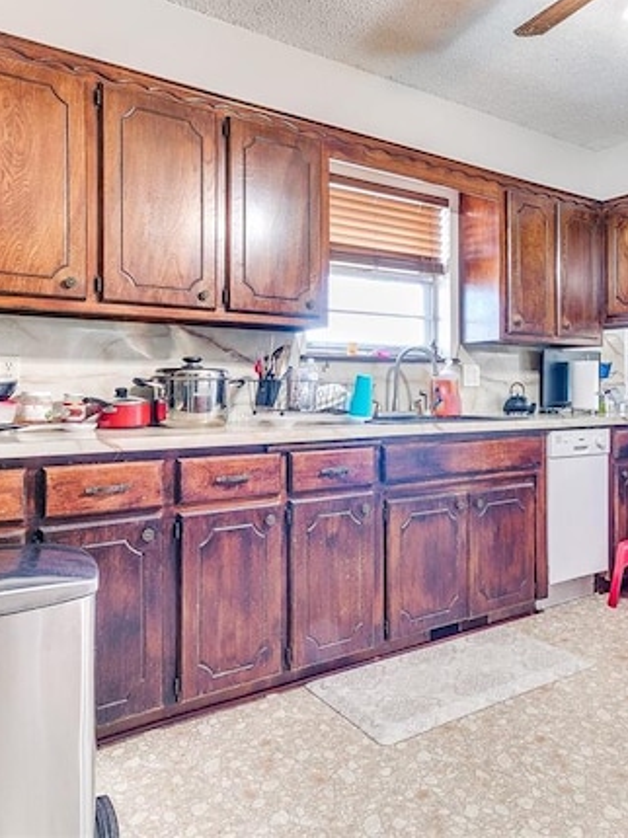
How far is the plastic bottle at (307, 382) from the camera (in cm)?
298.8
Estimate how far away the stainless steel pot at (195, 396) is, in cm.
250.8
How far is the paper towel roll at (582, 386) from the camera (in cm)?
384.2
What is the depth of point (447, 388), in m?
3.432
